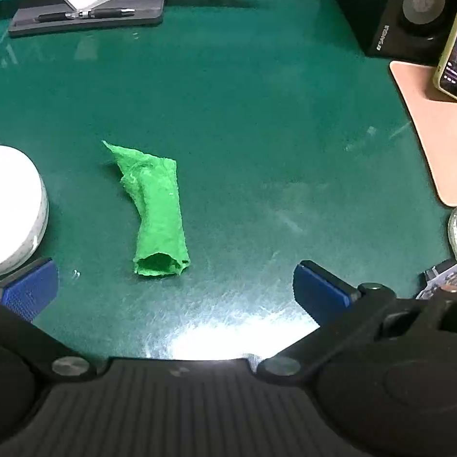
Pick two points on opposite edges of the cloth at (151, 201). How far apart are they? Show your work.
Actual size ≈ 10.2 cm
Edges: (139, 151), (169, 274)
Size in the image = sqrt((169 - 139)^2 + (274 - 151)^2) = 127 px
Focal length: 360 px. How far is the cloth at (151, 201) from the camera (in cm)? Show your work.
Distance from the camera = focal length * actual size / size in the image = 360 * 10.2 / 127 = 28.9 cm
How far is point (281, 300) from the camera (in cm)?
25.2
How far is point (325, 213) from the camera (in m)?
0.287
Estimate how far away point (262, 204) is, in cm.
29.5
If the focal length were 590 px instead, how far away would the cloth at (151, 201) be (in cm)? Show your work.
Distance from the camera = focal length * actual size / size in the image = 590 * 10.2 / 127 = 47.4 cm
